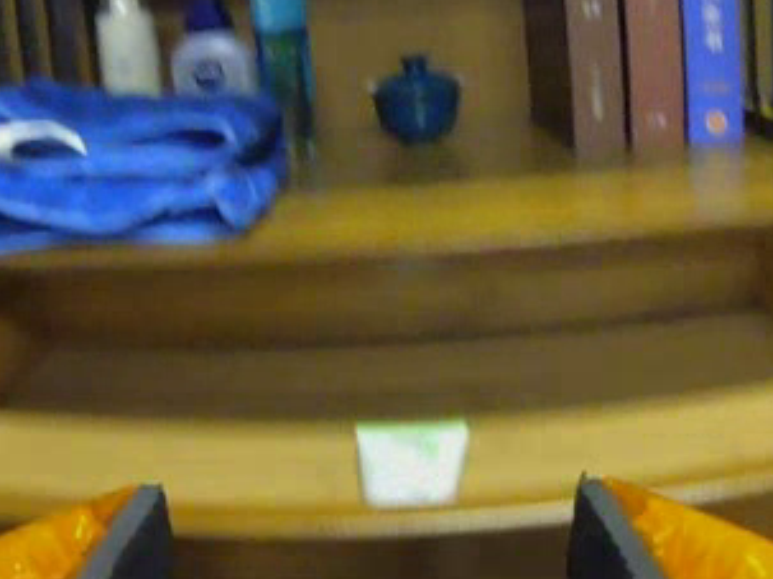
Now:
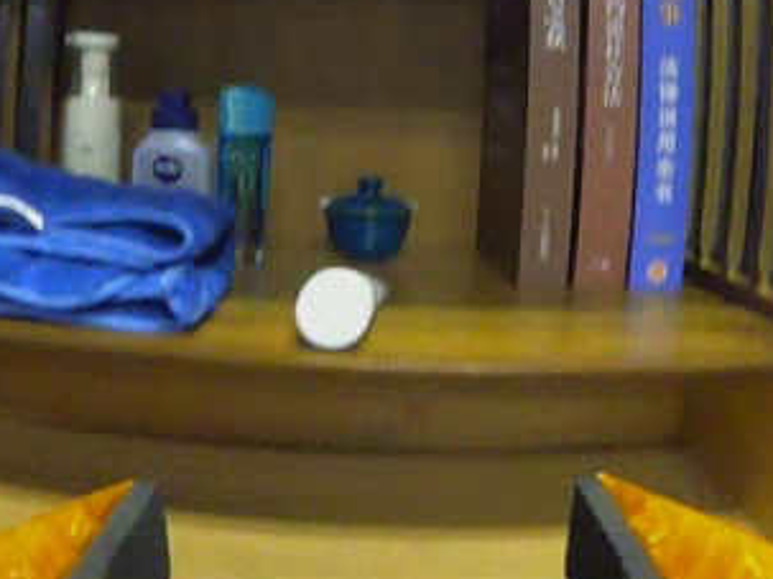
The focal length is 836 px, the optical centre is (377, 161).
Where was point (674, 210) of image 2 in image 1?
[726, 58]
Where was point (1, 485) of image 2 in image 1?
[82, 419]
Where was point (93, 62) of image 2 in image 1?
out of view
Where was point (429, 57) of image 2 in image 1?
out of view
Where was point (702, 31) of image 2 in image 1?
out of view
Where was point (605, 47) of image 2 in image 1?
out of view
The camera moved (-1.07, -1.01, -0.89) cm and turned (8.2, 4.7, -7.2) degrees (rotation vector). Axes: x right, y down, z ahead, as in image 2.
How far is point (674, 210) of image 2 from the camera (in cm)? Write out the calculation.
Match in image 1: (726, 58)
Lens distortion: too large to triangulate
Depth ≈ 54.9 cm
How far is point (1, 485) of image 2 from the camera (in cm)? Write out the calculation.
Match in image 1: (82, 419)
Lens distortion: too large to triangulate
Depth ≈ 39.9 cm
